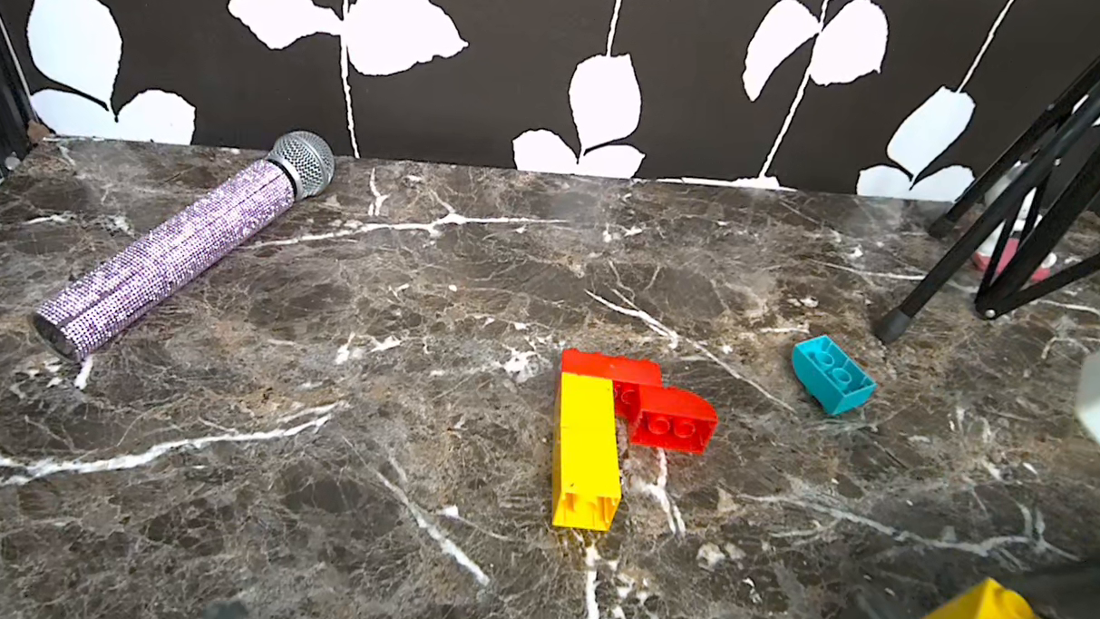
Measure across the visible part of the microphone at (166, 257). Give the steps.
True size ~ 22.9 cm
Edge pixels: (47, 342), (328, 144)
Apparent size = sqrt((328 - 47)**2 + (342 - 144)**2) = 344 px
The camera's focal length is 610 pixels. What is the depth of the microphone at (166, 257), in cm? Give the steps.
Depth = focal length * true size / apparent size = 610 * 22.9 / 344 = 40.6 cm
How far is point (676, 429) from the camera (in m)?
0.373
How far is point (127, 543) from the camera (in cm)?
29.4
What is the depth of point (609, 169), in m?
0.651
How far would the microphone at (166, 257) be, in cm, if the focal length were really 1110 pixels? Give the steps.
Depth = focal length * true size / apparent size = 1110 * 22.9 / 344 = 73.9 cm
